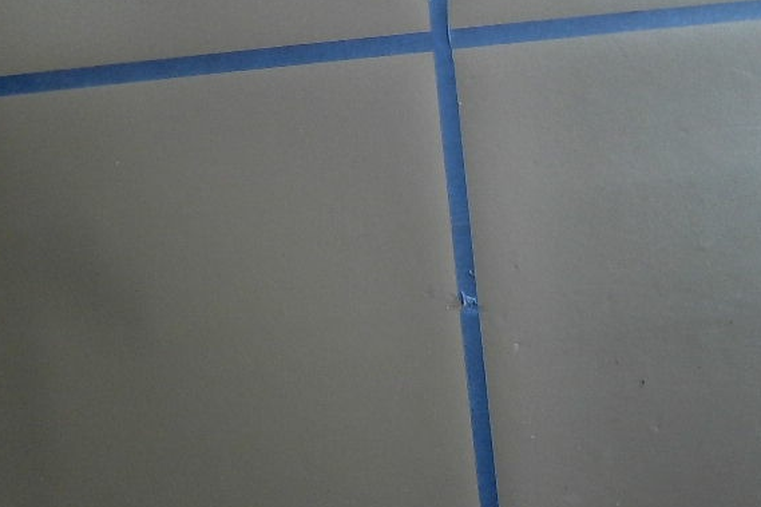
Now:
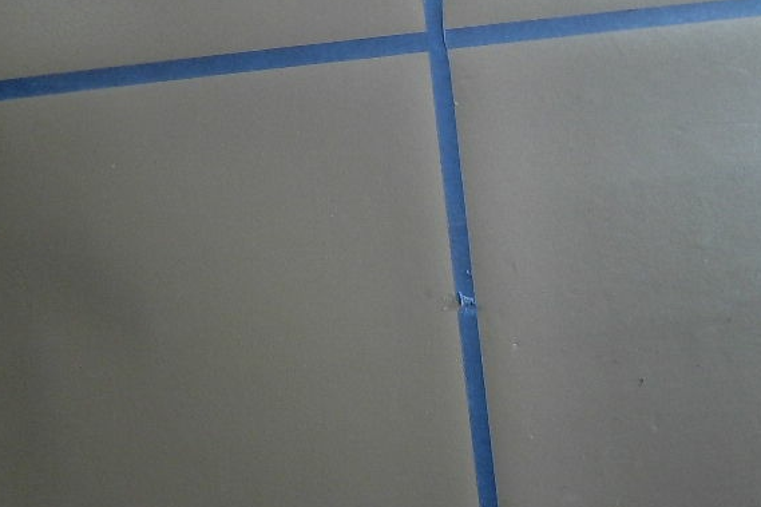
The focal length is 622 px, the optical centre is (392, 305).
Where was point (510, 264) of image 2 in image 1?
[512, 264]
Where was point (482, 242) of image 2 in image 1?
[485, 242]
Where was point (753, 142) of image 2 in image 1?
[756, 145]
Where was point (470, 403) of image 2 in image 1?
[471, 403]
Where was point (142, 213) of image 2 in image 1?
[145, 210]
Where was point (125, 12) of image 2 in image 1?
[129, 9]
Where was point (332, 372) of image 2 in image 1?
[334, 371]
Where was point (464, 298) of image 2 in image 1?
[467, 298]
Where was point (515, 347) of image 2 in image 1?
[517, 347]
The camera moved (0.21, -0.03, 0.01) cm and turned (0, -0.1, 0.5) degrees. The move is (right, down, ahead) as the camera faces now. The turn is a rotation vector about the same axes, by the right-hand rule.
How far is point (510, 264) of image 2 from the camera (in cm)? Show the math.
Same point in image 1: (512, 264)
Lens distortion: small
Corrected for the turn = (512, 264) rotated by (0, 0.1, -0.5) degrees = (513, 263)
Parallax in x = 513 - 510 = 3 px, too small to triangulate
Depth by eye ~ 32.6 cm
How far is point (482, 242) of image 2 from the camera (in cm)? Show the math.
Same point in image 1: (485, 242)
Lens distortion: small
Corrected for the turn = (485, 242) rotated by (0, 0.1, -0.5) degrees = (486, 241)
Parallax in x = 486 - 482 = 4 px, too small to triangulate
Depth by eye ~ 32.5 cm
